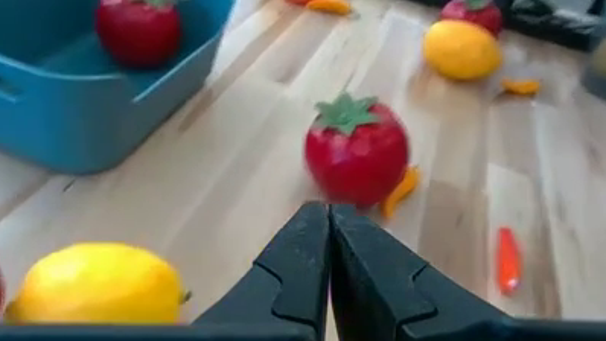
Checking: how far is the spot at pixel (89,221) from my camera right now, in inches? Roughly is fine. ~11 in
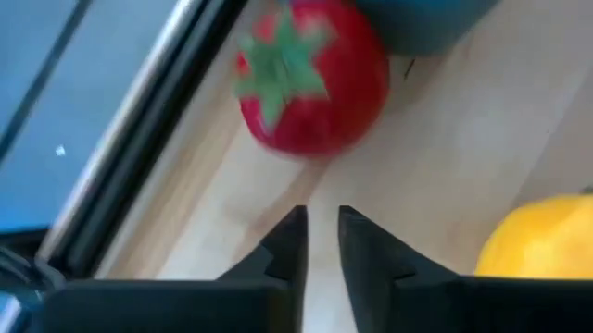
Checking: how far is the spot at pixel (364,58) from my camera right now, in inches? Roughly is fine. ~5 in
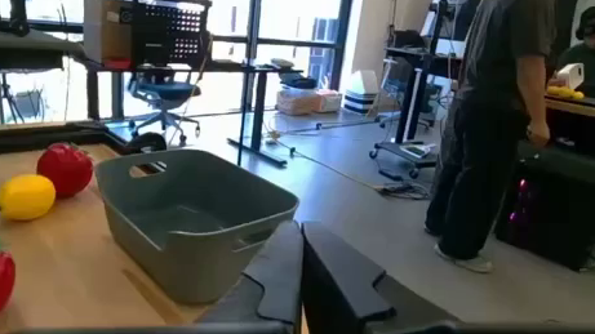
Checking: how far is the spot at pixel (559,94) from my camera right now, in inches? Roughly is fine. ~98 in
